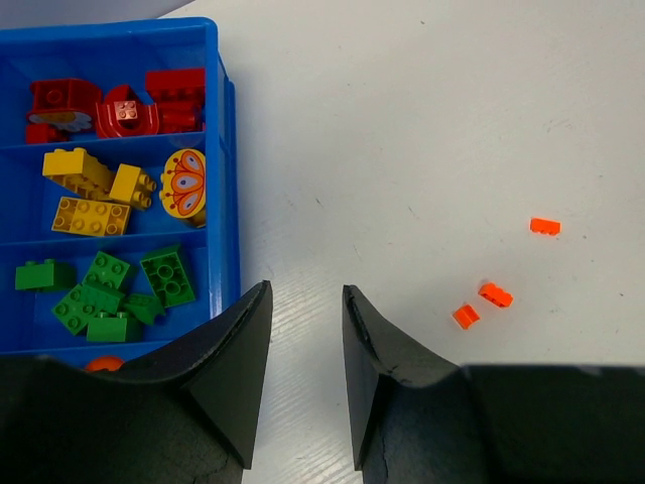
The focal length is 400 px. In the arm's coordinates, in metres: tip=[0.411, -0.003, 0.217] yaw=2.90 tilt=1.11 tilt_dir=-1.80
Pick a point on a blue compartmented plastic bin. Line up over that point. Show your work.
Blue compartmented plastic bin: pixel (111, 55)
Spot straight below the gripper: (321, 318)
Error right in the image ≈ -0.182 m
Error up in the image ≈ 0.218 m
Image right, in the arm's axes = (cos(yaw), sin(yaw)) = (cos(2.90), sin(2.90)) = (-0.971, 0.239)
Image up, in the arm's axes = (-sin(yaw), cos(yaw)) = (-0.239, -0.971)
Move = error right · image right + error up · image up = -0.182 · (-0.971, 0.239) + 0.218 · (-0.239, -0.971) = (0.125, -0.255) m
Goal = tip + move = (0.411, -0.003) + (0.125, -0.255) = (0.536, -0.258) m
Length of the move = √(0.125² + (-0.255)²) = 0.284 m
Lined up to begin with (within 0.02 m)? 0.284 ≥ 0.02, so no
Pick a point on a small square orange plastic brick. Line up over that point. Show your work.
Small square orange plastic brick: pixel (540, 226)
Spot straight below the gripper: (321, 318)
Error right in the image ≈ 0.202 m
Error up in the image ≈ 0.085 m
Image right, in the arm's axes = (cos(yaw), sin(yaw)) = (cos(2.90), sin(2.90)) = (-0.971, 0.239)
Image up, in the arm's axes = (-sin(yaw), cos(yaw)) = (-0.239, -0.971)
Move = error right · image right + error up · image up = 0.202 · (-0.971, 0.239) + 0.085 · (-0.239, -0.971) = (-0.216, -0.034) m
Goal = tip + move = (0.411, -0.003) + (-0.216, -0.034) = (0.195, -0.037) m
Length of the move = √((-0.216)² + (-0.034)²) = 0.219 m
Lined up to begin with (within 0.02 m)? 0.219 ≥ 0.02, so no
